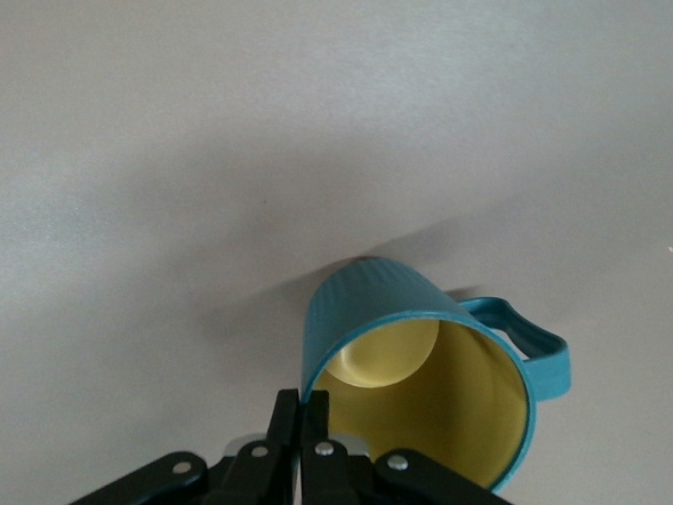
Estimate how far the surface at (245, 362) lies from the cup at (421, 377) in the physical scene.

9.9 centimeters

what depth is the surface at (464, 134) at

22.0 centimeters

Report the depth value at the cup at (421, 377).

22.9 centimeters

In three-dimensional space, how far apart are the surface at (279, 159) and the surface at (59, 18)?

11.9 centimeters

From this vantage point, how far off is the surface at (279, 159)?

22.1 centimeters

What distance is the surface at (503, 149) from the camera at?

22.2 centimeters

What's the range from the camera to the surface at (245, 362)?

25.2 centimeters

